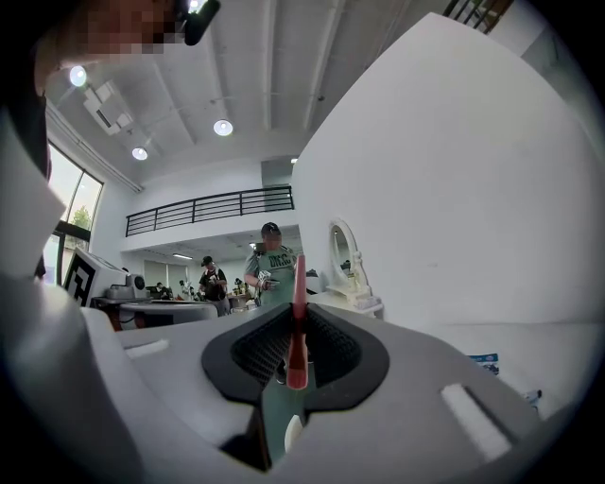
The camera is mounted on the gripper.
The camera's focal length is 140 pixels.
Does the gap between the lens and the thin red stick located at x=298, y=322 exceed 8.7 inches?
no
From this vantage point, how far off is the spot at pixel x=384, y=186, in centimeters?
81.0 centimeters
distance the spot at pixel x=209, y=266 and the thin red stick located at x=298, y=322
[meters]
3.018 meters
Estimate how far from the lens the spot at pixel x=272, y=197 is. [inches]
163.2 inches
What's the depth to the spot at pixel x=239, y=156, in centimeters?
419.7 centimeters
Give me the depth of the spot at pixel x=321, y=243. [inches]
84.1 inches
